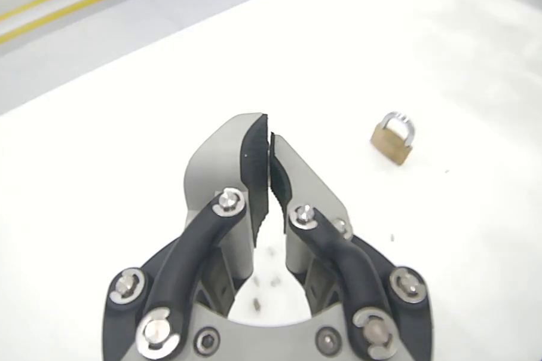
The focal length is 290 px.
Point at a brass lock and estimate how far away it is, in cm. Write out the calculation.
Location: (393, 139)
Opposite edges: (378, 123), (412, 148)
Size in pixels = √((412 − 378)² + (148 − 123)²) = 42 px
Physical size ≈ 4.3 cm
Distance = focal length × physical size / size in pixels = 290 × 4.3 / 42 = 29.7 cm
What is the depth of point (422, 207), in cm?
29.5
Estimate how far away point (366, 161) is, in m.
0.328
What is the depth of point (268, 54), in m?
0.440
